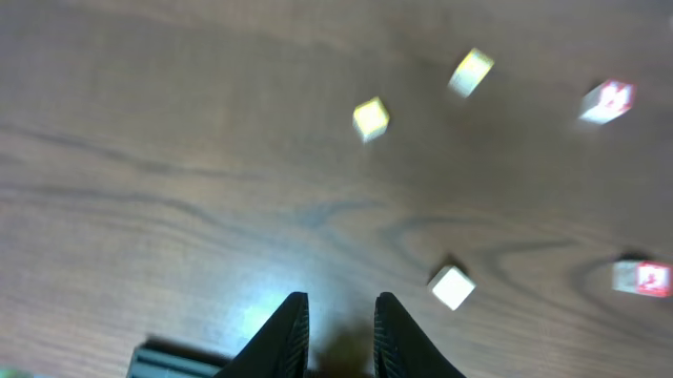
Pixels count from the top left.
* **camera range to the surface at 114,97 (cm):** 42.5
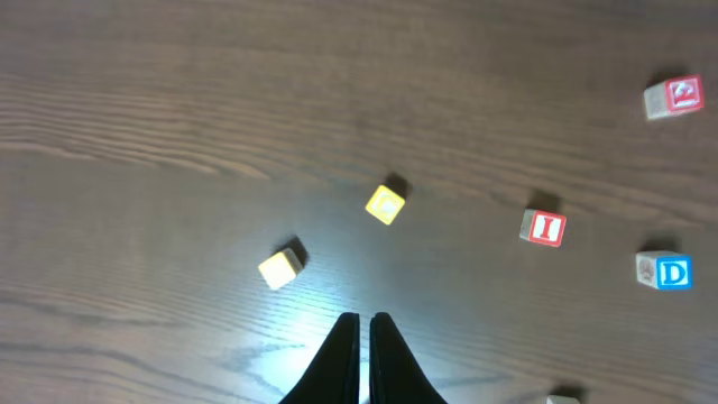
* **camera range to the surface at 338,33 (cm):** 39.2
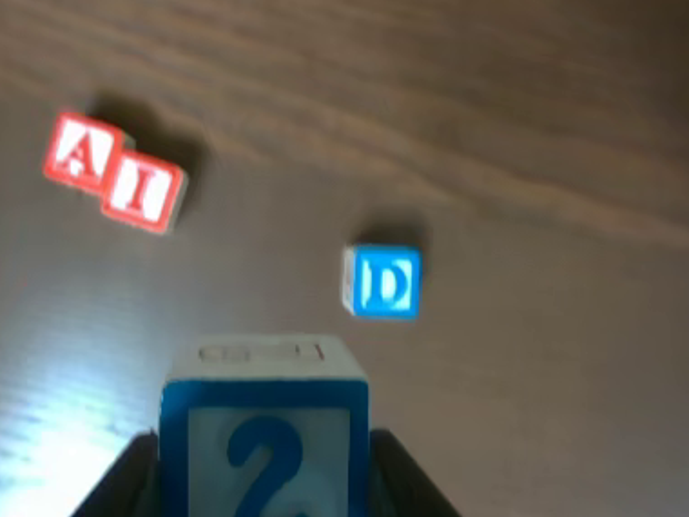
* **camera range to the surface at 497,28 (cm):** 30.3
